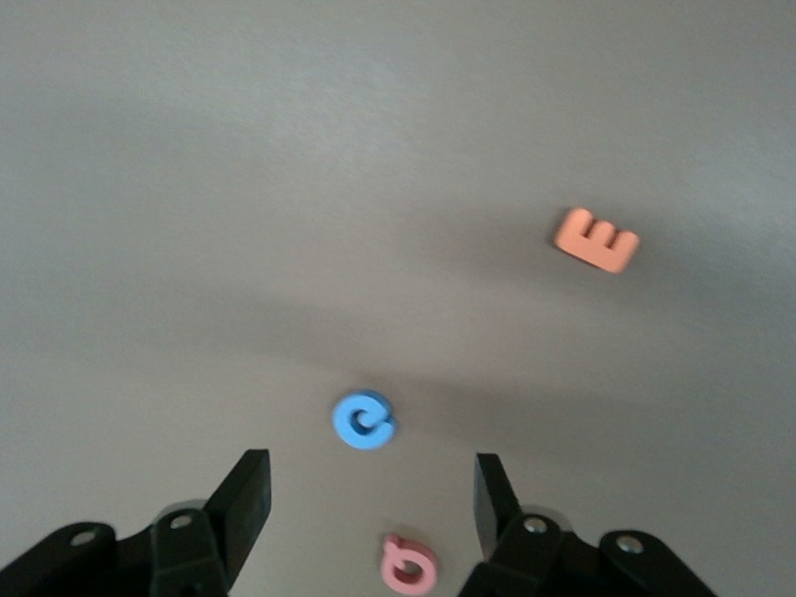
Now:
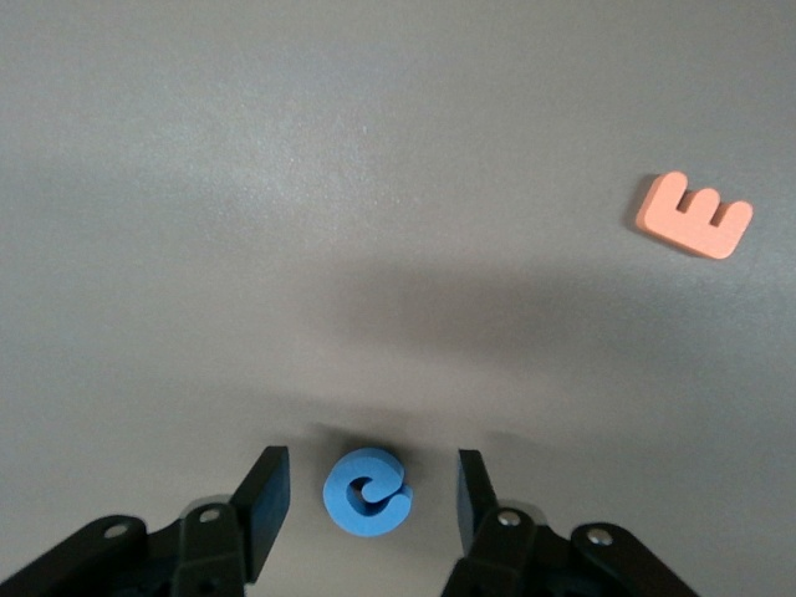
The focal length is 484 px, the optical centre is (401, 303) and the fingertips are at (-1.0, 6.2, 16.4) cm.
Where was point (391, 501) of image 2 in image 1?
[380, 427]
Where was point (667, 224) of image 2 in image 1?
[577, 246]
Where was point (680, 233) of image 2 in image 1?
[586, 253]
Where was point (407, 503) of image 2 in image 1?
[392, 428]
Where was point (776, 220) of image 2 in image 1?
[655, 247]
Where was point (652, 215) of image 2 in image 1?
[566, 239]
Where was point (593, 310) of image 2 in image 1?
[523, 302]
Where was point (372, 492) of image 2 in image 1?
[366, 420]
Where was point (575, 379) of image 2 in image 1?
[510, 350]
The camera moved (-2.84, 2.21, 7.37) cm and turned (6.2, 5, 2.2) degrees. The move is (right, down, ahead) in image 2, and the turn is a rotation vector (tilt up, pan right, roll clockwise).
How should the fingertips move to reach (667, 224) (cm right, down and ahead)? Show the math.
Same point in image 1: (577, 246)
Lens distortion: small
Without the rotation = (577, 246) rotated by (-6.2, -5, -2.2) degrees = (528, 294)
Parallax in x = 528 - 667 = -139 px
Pixels from centre = 528 - 401 = 127 px
Depth = (focal length · move right - pixels from centre · move ahead) / parallax = (484 · (-2.84) - 127 · 7.37) / (-139) = (-1374.56 - 935.99) / (-139) = -2310.55 / (-139) = 16.6 cm
Right of the camera = (x - centre x) · depth / focal length = (667 - 401) · 16.6 / 484 = 9.1 cm
Down from the camera = (y - centre y) · depth / focal length = (224 - 303) · 16.6 / 484 = -2.7 cm
From the fingertips = (right, down, depth) - fingertips = (9.1, -2.7, 16.6) - (-1.0, 6.2, 16.4) = (10.1, -8.9, 0.2) cm
Is that point where the fingertips would close? no
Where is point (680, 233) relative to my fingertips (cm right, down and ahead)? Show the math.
Same point in image 1: (586, 253)
Lens distortion: small
Without the rotation = (586, 253) rotated by (-6.2, -5, -2.2) degrees = (537, 300)
Parallax in x = 537 - 680 = -143 px
Pixels from centre = 537 - 401 = 136 px
Depth = (focal length · move right - pixels from centre · move ahead) / parallax = (484 · (-2.84) - 136 · 7.37) / (-143) = (-1374.56 - 1002.32) / (-143) = -2376.88 / (-143) = 16.6 cm
Right of the camera = (x - centre x) · depth / focal length = (680 - 401) · 16.6 / 484 = 9.6 cm
Down from the camera = (y - centre y) · depth / focal length = (233 - 303) · 16.6 / 484 = -2.4 cm
From the fingertips = (right, down, depth) - fingertips = (9.6, -2.4, 16.6) - (-1.0, 6.2, 16.4) = (10.6, -8.6, 0.2) cm
Is that point where the fingertips would close? no
